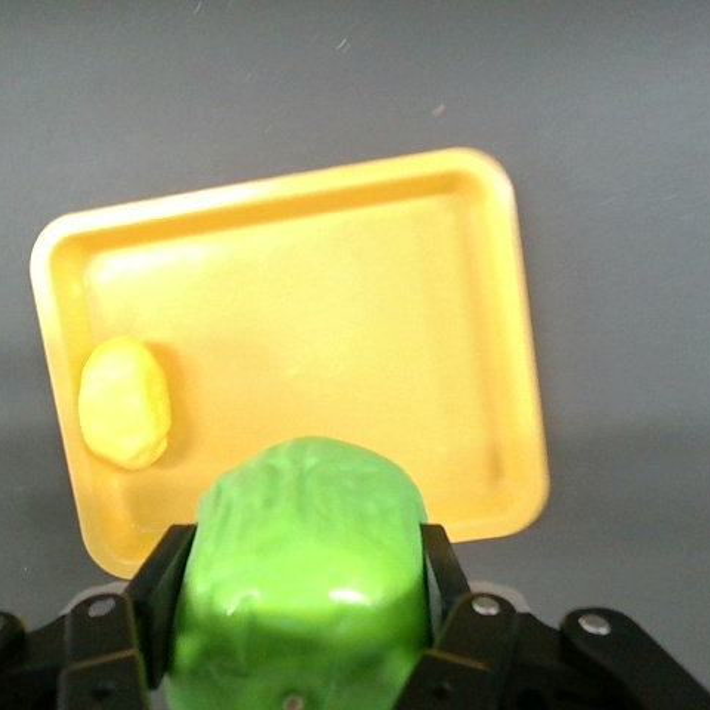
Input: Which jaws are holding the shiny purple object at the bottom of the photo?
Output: The object is green, not purple; black jaws hold it.
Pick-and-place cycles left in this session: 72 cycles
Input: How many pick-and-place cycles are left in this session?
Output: 72 cycles
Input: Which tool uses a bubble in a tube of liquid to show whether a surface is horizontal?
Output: A spirit level uses a bubble to show whether a surface is horizontal.
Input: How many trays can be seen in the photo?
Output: There is one tray.
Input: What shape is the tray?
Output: The tray is a rectangle with rounded corners.
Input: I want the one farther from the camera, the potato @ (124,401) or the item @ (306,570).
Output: The potato.
